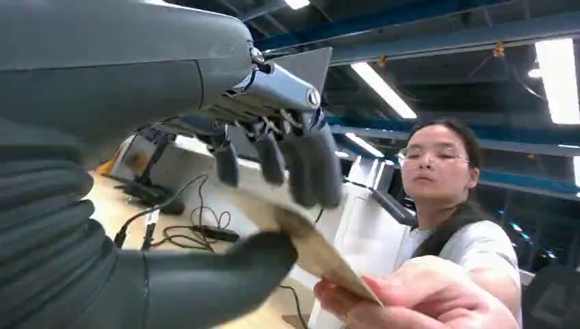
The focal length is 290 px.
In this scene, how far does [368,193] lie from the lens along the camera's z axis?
464 mm

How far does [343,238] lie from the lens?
1.473 ft

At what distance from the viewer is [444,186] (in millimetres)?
650

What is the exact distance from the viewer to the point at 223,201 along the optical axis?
98.0 centimetres
